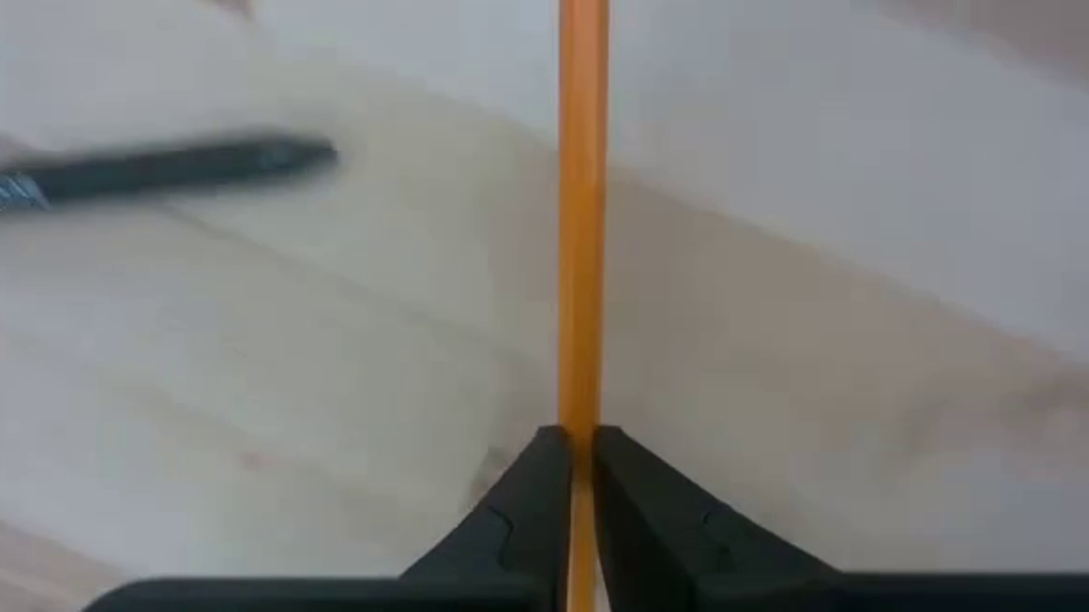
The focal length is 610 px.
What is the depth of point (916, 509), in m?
0.124
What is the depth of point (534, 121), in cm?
11.9
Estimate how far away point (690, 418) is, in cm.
12.6
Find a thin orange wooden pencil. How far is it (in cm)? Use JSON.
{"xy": [579, 300], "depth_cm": 9.8}
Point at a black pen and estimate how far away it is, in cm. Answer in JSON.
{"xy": [257, 159], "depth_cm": 12.2}
